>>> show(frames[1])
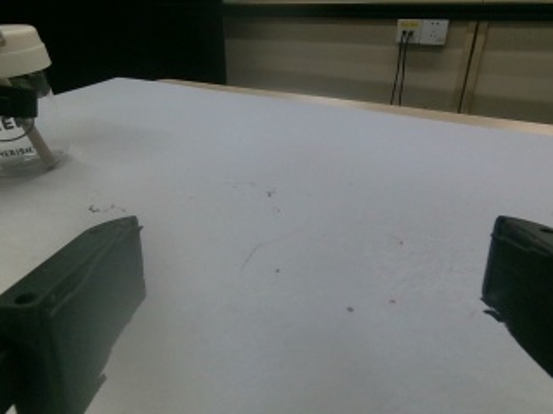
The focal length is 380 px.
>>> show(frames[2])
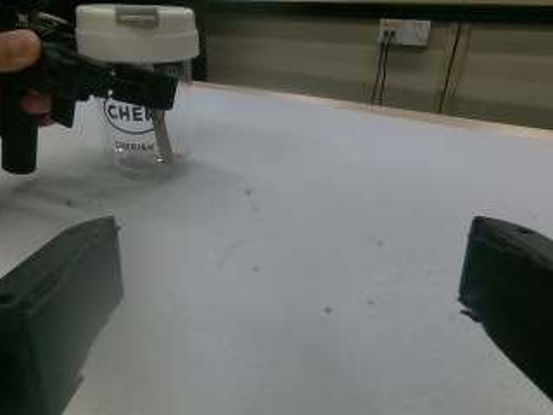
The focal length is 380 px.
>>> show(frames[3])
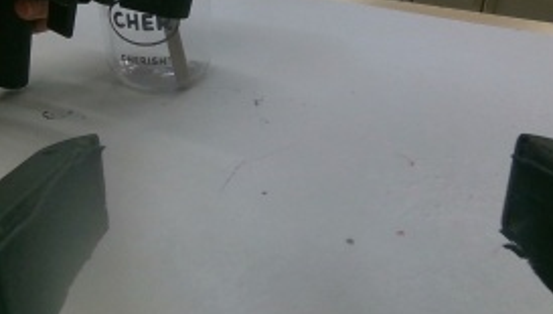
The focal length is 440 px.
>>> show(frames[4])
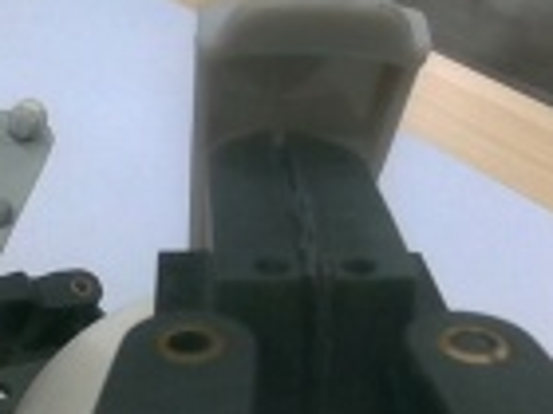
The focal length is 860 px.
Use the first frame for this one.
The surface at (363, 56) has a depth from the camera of 143.9 centimeters.
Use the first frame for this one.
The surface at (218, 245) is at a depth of 23.2 centimeters.
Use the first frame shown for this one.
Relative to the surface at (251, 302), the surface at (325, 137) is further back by 19.1 centimeters.
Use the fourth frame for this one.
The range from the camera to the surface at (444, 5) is 181.7 centimeters.
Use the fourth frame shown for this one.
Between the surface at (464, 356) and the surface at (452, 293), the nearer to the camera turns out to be the surface at (464, 356).
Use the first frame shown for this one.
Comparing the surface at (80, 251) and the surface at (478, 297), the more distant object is the surface at (478, 297).
